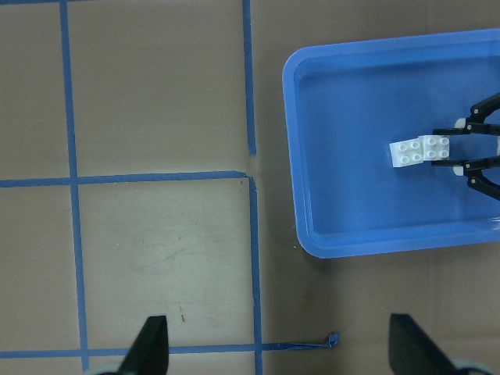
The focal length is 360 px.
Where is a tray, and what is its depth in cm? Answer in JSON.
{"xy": [358, 97], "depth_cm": 48.0}
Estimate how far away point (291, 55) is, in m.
0.448
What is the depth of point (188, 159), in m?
0.488
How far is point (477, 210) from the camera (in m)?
0.488
